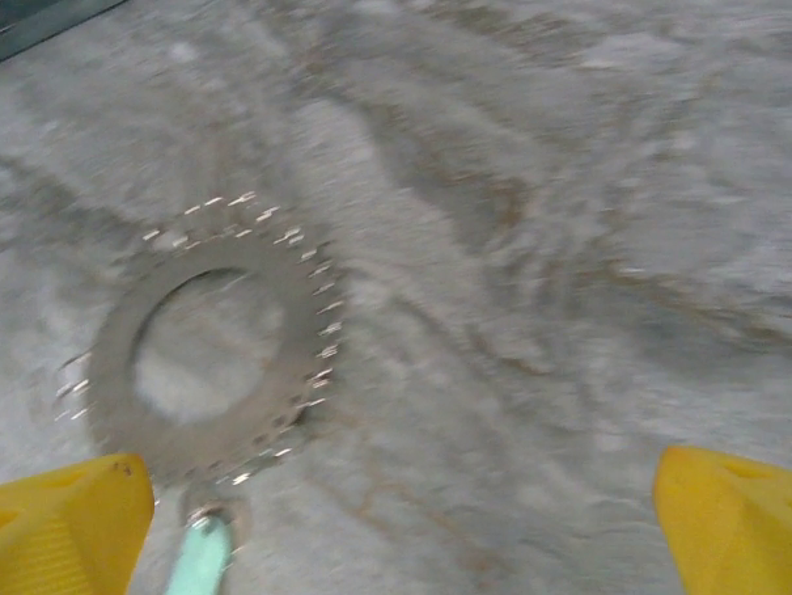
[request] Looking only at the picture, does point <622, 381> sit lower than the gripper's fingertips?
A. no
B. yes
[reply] A. no
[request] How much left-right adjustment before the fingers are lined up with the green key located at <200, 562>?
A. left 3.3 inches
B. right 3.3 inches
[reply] A. left 3.3 inches
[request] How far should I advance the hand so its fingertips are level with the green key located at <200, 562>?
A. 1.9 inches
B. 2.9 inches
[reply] B. 2.9 inches
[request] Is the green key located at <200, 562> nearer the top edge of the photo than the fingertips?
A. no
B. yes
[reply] A. no
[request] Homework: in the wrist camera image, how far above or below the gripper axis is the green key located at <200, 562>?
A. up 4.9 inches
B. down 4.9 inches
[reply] B. down 4.9 inches
